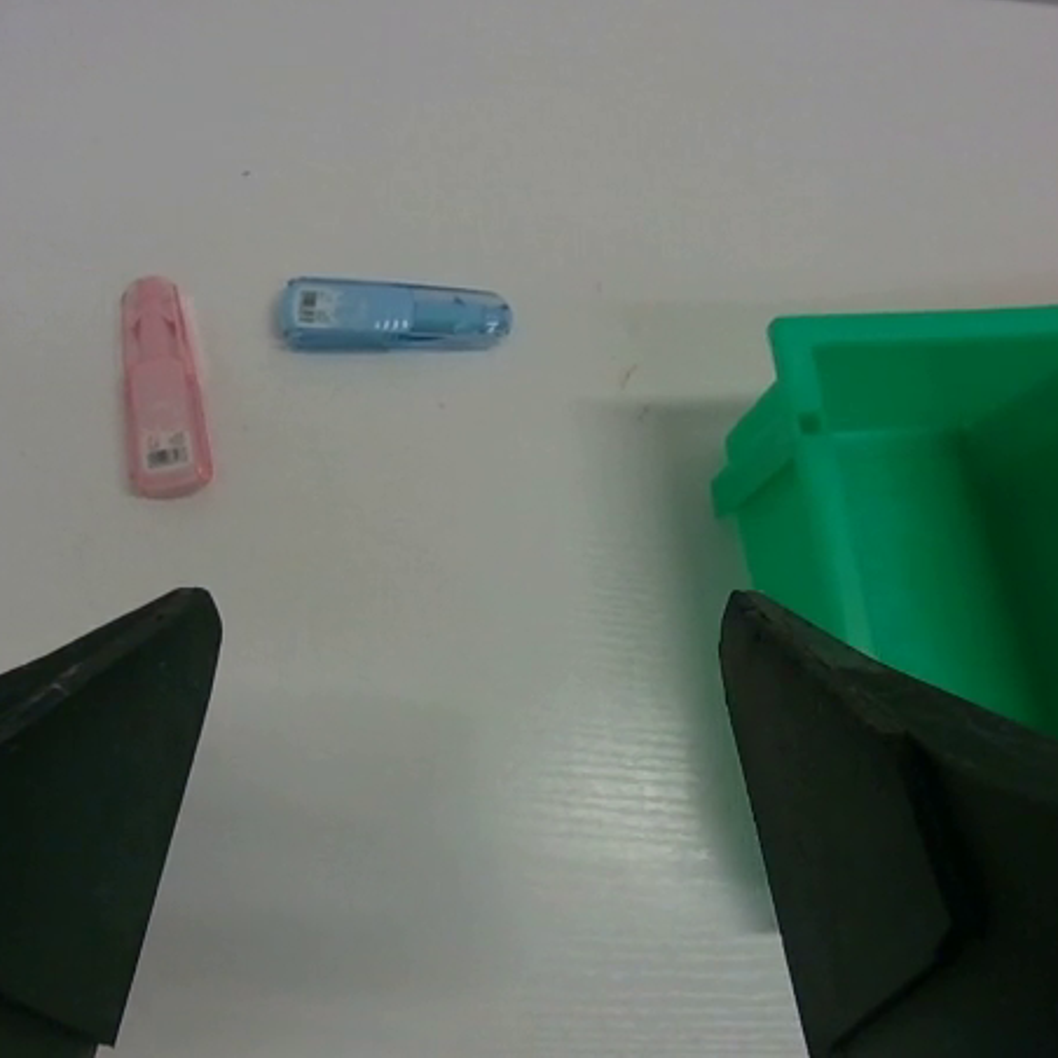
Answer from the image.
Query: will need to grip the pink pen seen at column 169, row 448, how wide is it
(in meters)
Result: 0.025 m
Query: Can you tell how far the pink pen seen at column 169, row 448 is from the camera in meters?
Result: 0.310 m
